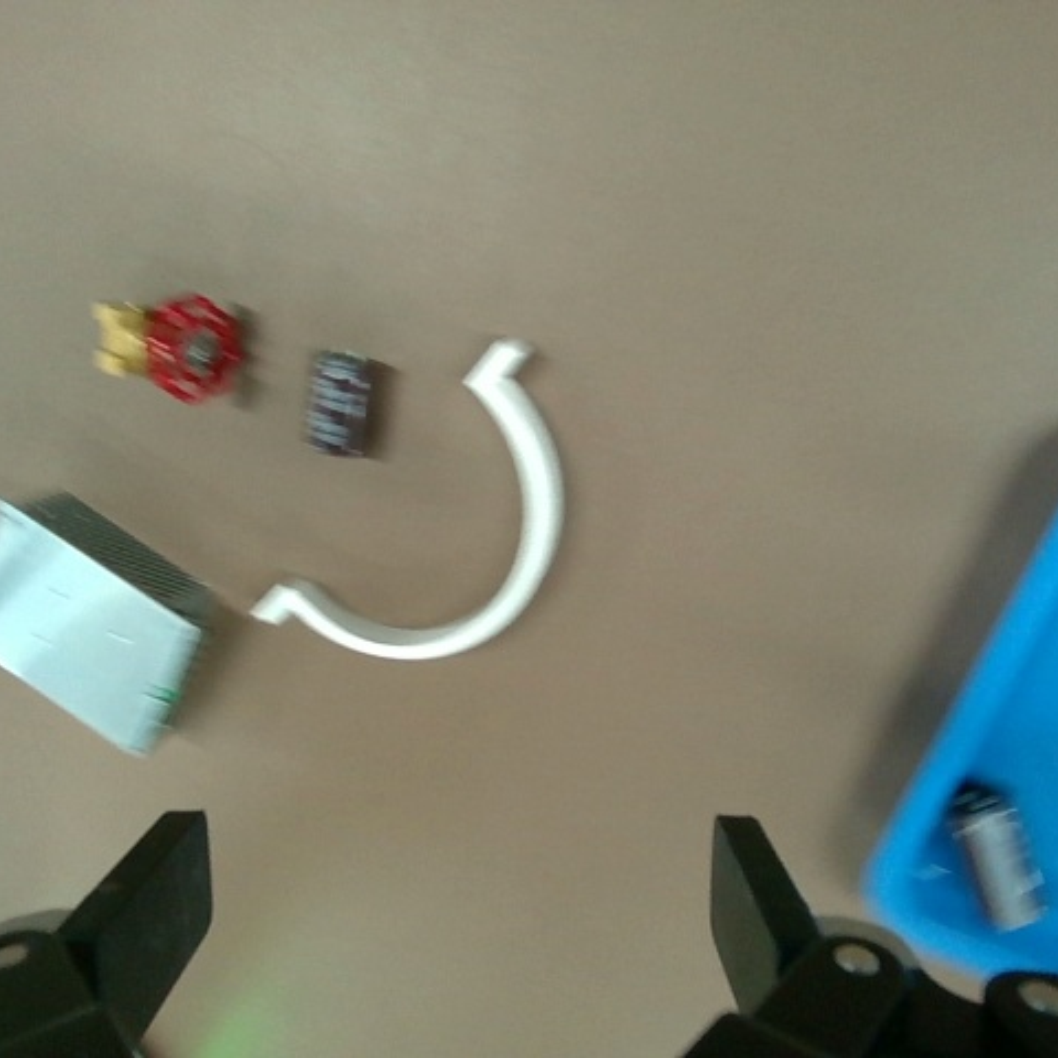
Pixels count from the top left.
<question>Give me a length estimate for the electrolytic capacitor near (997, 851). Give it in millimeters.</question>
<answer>That's around 67 mm.</answer>
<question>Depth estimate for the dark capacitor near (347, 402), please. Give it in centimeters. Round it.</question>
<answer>Close to 40 cm.</answer>
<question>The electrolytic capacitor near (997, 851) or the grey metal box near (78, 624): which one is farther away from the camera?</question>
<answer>The grey metal box is deeper.</answer>
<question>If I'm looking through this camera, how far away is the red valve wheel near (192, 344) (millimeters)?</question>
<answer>It's 409 mm away.</answer>
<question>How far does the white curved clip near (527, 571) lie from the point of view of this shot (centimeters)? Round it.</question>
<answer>Its depth is about 41 cm.</answer>
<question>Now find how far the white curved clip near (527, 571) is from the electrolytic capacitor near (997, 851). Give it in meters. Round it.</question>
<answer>Estimated: 0.25 m.</answer>
